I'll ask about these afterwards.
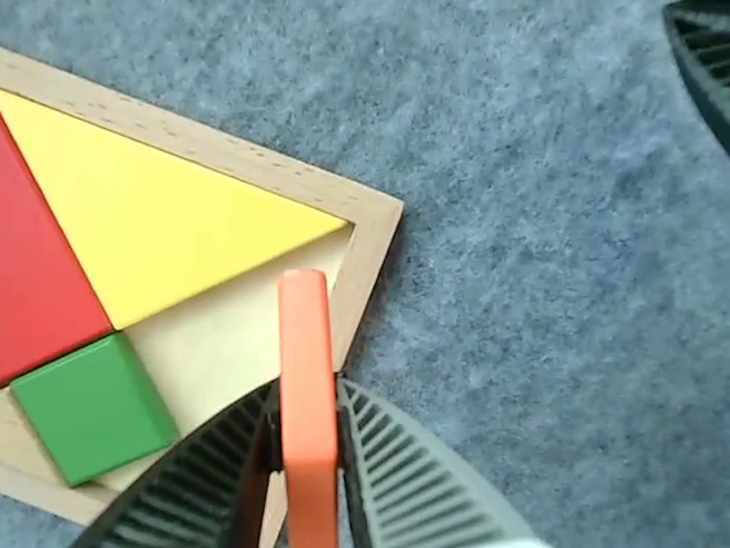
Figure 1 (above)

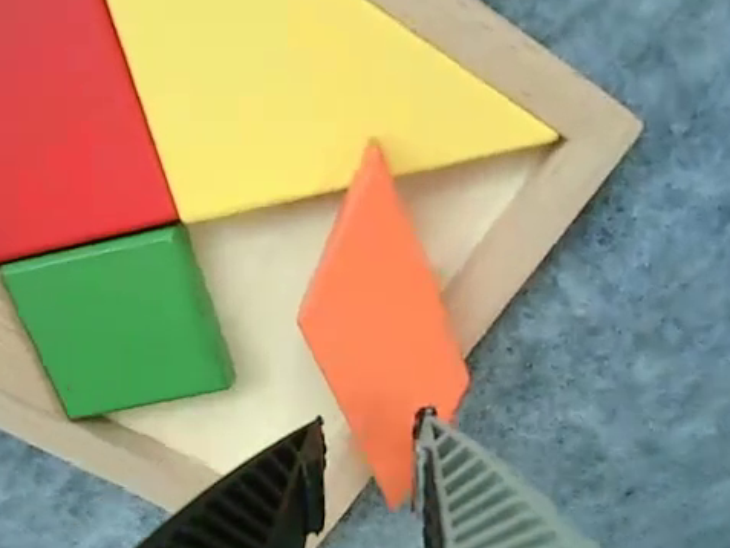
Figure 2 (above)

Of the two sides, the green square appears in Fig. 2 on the left.
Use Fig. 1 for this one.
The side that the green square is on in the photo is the left.
